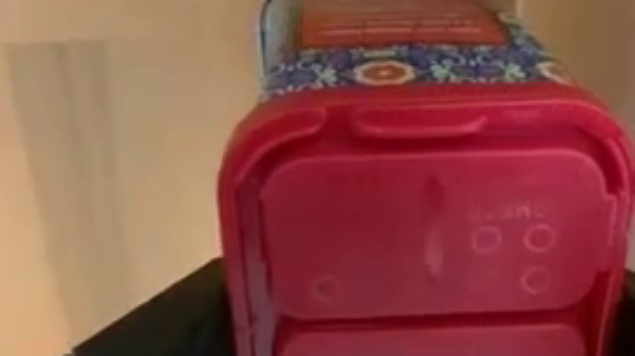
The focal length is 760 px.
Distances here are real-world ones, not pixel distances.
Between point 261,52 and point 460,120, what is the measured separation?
0.317 feet

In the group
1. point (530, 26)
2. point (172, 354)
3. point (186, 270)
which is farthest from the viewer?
point (186, 270)

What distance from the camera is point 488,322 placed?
88 mm

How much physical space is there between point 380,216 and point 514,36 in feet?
0.116

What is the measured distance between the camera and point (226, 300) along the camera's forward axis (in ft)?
0.307

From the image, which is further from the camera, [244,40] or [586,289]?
[244,40]

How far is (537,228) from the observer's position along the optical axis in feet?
0.274

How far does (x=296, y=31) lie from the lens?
0.107 meters

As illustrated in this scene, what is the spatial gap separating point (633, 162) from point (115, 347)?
0.190 ft

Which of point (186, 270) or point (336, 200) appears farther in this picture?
point (186, 270)

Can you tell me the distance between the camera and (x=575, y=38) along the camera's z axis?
0.167 m

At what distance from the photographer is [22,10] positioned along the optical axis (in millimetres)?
167

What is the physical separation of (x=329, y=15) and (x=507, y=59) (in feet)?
0.103

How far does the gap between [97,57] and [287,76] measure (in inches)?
3.70

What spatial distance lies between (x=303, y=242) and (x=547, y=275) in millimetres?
28

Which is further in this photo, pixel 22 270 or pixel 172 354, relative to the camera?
pixel 22 270

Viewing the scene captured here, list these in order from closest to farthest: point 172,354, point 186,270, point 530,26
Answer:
point 172,354 < point 530,26 < point 186,270

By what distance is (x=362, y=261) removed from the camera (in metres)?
0.085

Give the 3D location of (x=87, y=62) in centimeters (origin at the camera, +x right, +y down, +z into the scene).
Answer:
(-5.1, -2.6, 17.2)

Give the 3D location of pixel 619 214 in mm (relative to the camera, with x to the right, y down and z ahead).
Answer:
(34, 4, 83)

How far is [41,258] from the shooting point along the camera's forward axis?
0.194m

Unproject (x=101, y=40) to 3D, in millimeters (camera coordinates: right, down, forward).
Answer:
(-47, -30, 170)

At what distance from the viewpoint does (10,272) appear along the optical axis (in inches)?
7.72
